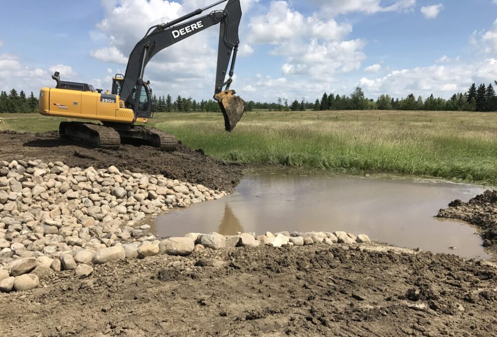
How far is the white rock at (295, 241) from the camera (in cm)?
529.3
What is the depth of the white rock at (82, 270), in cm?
408.2
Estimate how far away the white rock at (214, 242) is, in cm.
492.2
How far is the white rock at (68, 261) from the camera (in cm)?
420.7
